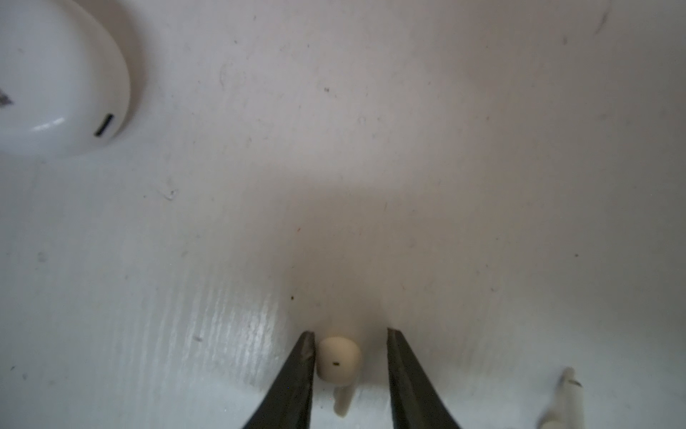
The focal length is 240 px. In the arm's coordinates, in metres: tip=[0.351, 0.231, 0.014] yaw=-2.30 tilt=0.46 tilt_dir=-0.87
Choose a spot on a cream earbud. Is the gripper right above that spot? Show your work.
Cream earbud: pixel (339, 362)
Spot straight below the gripper: (349, 347)
Error right in the image ≈ -0.004 m
Error up in the image ≈ -0.004 m
Image right, in the arm's axes = (cos(yaw), sin(yaw)) = (cos(-2.30), sin(-2.30)) = (-0.666, -0.746)
Image up, in the arm's axes = (-sin(yaw), cos(yaw)) = (0.746, -0.666)
Move = error right · image right + error up · image up = -0.004 · (-0.666, -0.746) + (-0.004) · (0.746, -0.666) = (0.000, 0.006) m
Target = tip + move = (0.351, 0.231) + (0.000, 0.006) = (0.351, 0.237) m
Distance to move = √(0.000² + 0.006²) = 0.006 m
Lined up (within 0.02 m)? 0.006 < 0.02, so yes
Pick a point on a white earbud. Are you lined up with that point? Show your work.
White earbud: pixel (564, 393)
Spot straight below the gripper: (349, 347)
Error right in the image ≈ 0.094 m
Error up in the image ≈ -0.024 m
Image right, in the arm's axes = (cos(yaw), sin(yaw)) = (cos(-2.30), sin(-2.30)) = (-0.666, -0.746)
Image up, in the arm's axes = (-sin(yaw), cos(yaw)) = (0.746, -0.666)
Move = error right · image right + error up · image up = 0.094 · (-0.666, -0.746) + (-0.024) · (0.746, -0.666) = (-0.081, -0.054) m
Target = tip + move = (0.351, 0.231) + (-0.081, -0.054) = (0.270, 0.177) m
Distance to move = √((-0.081)² + (-0.054)²) = 0.097 m
Lined up (within 0.02 m)? 0.097 ≥ 0.02, so no
